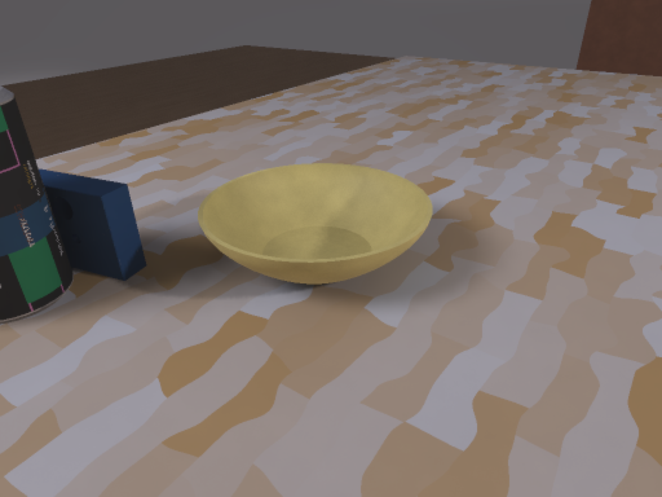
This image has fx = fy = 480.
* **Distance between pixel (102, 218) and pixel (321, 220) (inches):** 6.1
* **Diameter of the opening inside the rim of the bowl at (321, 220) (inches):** 5.8
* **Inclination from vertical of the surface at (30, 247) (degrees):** 0
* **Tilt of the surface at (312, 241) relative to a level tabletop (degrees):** 0
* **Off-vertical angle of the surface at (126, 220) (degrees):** 0
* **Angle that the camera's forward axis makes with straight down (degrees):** 60
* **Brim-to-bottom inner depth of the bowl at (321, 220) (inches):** 1.5
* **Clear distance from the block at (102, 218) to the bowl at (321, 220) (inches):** 1.6
